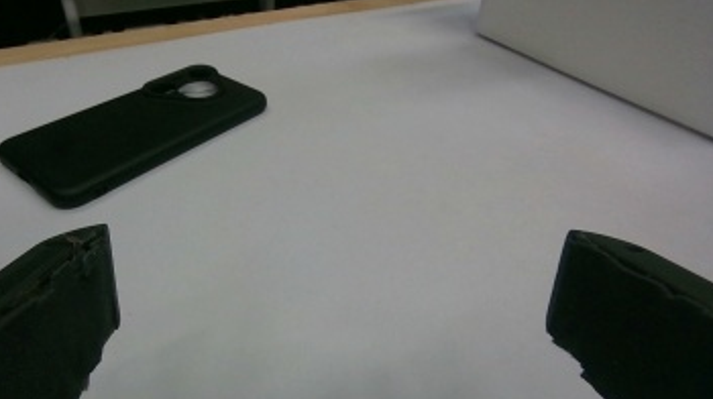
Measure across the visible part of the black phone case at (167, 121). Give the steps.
Physical span ~ 16.2 cm
Endpoints: (25, 179), (252, 88)
Span in pixels = sqrt((252 - 25)**2 + (179 - 88)**2) = 245 px
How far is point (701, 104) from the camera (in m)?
0.320
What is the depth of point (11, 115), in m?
0.300
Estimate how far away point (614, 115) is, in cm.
34.9
